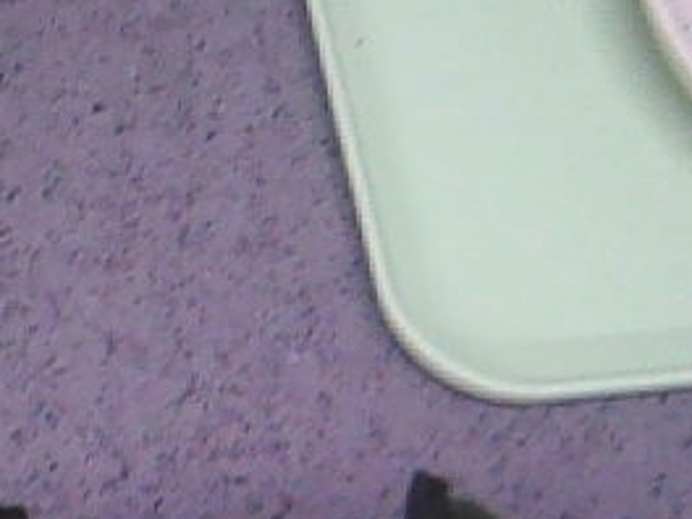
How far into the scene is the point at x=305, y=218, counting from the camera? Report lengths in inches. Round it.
13
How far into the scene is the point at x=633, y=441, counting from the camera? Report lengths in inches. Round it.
13
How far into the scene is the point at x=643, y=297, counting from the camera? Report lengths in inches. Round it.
13
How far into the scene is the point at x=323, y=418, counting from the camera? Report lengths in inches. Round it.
12
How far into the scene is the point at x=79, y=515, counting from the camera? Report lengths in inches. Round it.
11
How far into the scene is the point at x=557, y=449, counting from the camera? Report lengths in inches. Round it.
12
